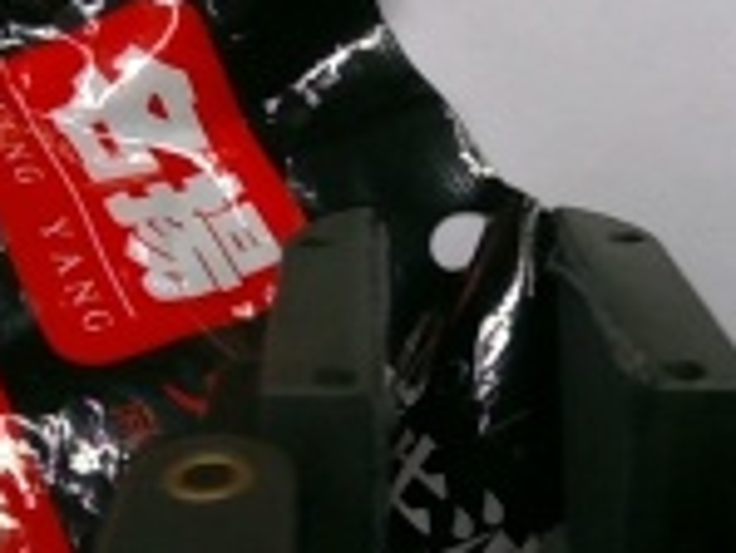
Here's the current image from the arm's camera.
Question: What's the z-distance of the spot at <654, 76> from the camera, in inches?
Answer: Roughly 5.1 in from the viewpoint.

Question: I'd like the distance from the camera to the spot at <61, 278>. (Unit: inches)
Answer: 3.6 in or so.

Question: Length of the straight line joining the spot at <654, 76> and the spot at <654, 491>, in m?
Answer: Around 0.072 m.

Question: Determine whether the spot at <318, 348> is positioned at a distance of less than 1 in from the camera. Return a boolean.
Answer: false

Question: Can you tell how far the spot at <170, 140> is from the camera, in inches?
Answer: It's 3.9 in away.

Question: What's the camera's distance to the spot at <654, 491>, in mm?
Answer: That's 71 mm.

